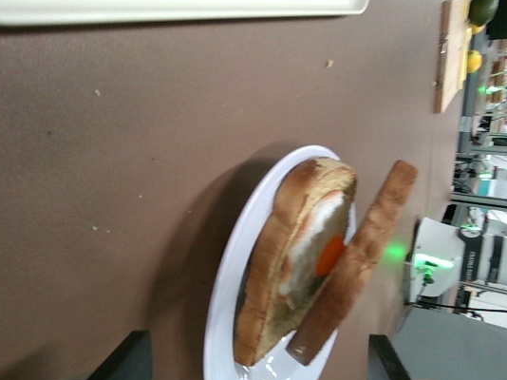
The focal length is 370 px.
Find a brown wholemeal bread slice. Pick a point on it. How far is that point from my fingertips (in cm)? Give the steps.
Where the fingertips would meet: at (260, 354), depth ≈ 16.4 cm
Brown wholemeal bread slice: at (349, 276), depth ≈ 20.5 cm
Ahead = object depth − fingertip depth = 20.5 − 16.4 = 4.1 cm
Right of the fingertips ≈ 4.7 cm
Down from the fingertips ≈ -2.8 cm
Total distance = √(ahead² + right² + down²) = √(4.1² + 4.7² + (-2.8)²) = 6.8 cm
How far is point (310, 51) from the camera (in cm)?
30.5
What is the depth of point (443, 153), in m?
1.107
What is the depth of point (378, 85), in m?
0.470
